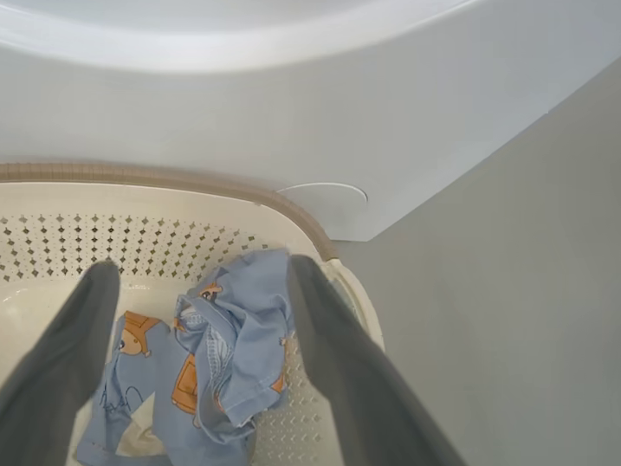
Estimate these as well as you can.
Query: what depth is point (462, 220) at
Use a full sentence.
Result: Point (462, 220) appears at a camera distance of 58.5 cm.
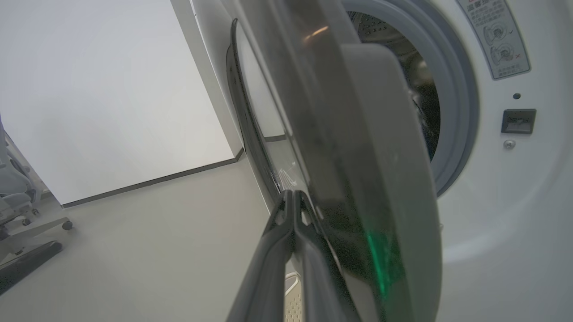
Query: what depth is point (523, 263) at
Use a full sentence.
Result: Point (523, 263) appears at a camera distance of 19.0 cm.
